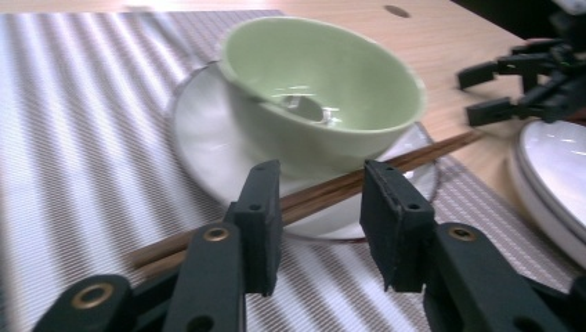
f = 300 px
* **closest between the saucer at (x=201, y=132) and the metal spoon at (x=308, y=109):** The saucer.
* **sensor-to-chopsticks at (x=332, y=188) distance:** 6.2 inches.
* **camera-to-pixel (x=219, y=132) distance:** 8.2 inches.
* **pixel (x=90, y=18) depth from viewpoint:** 11.2 inches.
* **pixel (x=158, y=100) camera distance:** 9.1 inches.
* **measured depth of pixel (x=336, y=234):** 6.0 inches.
